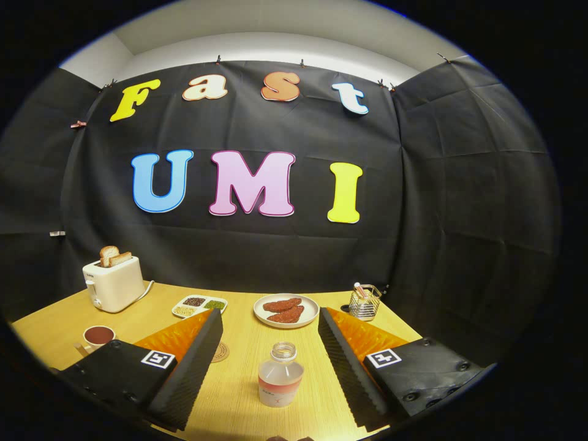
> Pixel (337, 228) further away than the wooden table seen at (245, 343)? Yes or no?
Yes
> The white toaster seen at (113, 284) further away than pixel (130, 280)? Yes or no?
No
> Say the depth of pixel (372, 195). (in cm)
That's 89cm.
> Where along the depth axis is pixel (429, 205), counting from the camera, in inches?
Approximately 31in.
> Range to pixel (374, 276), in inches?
Somewhere near 35in.
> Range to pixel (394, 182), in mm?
Looks like 910mm.
